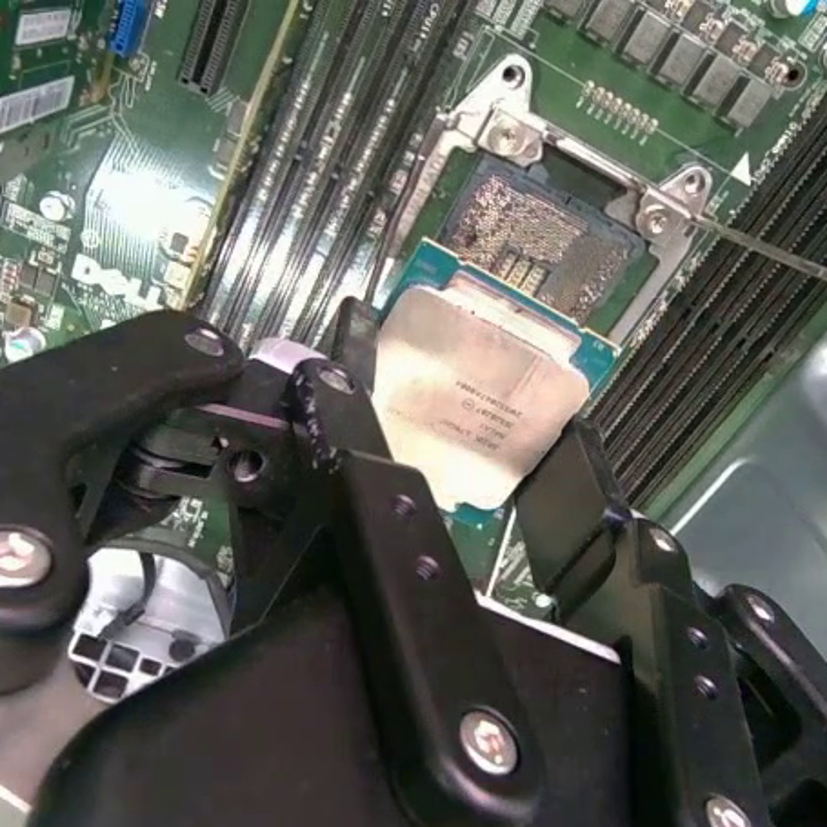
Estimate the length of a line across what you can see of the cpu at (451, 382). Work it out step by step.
Physical span ≈ 4.3 cm
Opposite edges: (378, 341), (554, 440)
Span in pixels = sqrt((554 - 378)^2 + (440 - 341)^2) = 202 px
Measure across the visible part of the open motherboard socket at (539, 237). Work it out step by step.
Physical span ≈ 5.2 cm
Opposite edges: (460, 193), (618, 282)
Span in pixels = sqrt((618 - 460)^2 + (282 - 193)^2) = 181 px
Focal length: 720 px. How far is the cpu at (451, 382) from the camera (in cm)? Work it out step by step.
Depth = focal length * physical span / span in pixels = 720 * 4.3 / 202 = 15.3 cm
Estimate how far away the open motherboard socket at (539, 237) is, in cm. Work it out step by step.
Depth = focal length * physical span / span in pixels = 720 * 5.2 / 181 = 20.7 cm
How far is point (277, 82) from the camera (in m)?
0.177
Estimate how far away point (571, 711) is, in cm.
8.2
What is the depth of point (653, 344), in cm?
21.4
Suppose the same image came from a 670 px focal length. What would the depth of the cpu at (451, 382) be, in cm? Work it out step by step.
Depth = focal length * physical span / span in pixels = 670 * 4.3 / 202 = 14.3 cm
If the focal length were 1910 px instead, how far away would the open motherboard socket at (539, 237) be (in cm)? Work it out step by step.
Depth = focal length * physical span / span in pixels = 1910 * 5.2 / 181 = 54.9 cm
